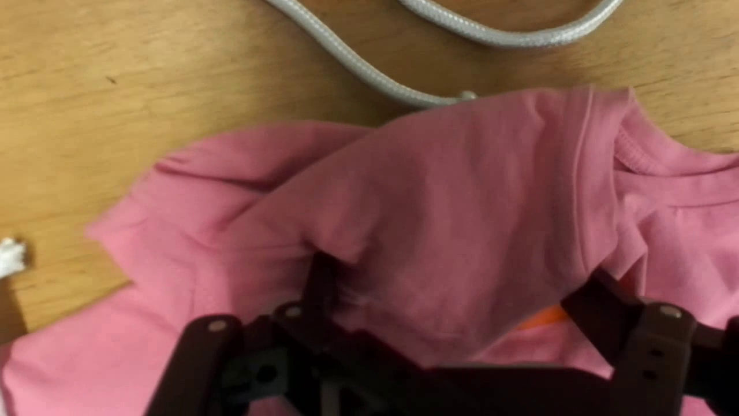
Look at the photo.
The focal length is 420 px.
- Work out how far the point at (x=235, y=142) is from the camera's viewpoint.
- 150 mm.
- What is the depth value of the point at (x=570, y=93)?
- 145 mm.
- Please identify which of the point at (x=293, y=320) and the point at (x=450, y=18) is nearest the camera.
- The point at (x=293, y=320).
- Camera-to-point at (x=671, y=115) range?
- 176 mm.
